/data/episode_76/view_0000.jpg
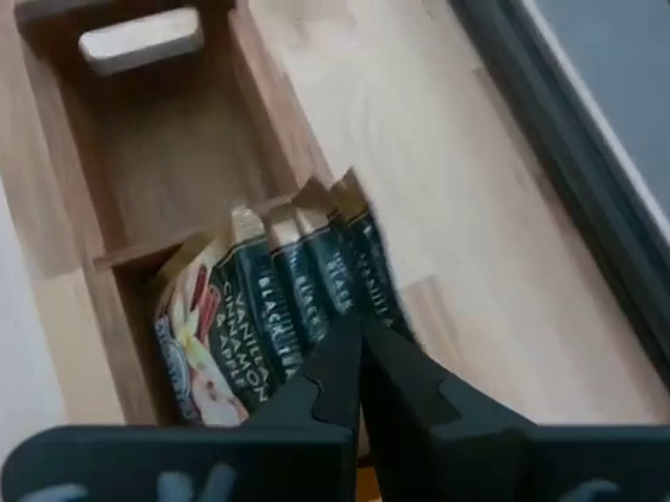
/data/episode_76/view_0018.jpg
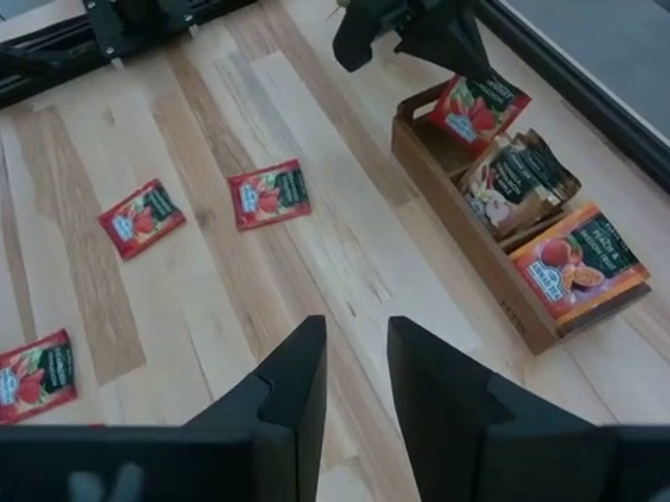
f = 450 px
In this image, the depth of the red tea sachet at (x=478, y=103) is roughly thirty-nine centimetres.
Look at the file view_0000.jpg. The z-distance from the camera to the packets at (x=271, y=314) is eleven centimetres.
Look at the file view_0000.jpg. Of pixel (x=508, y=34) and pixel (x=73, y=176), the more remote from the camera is pixel (x=508, y=34).
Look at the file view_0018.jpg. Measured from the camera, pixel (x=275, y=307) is forty centimetres away.
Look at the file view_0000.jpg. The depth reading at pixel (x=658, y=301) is twenty centimetres.
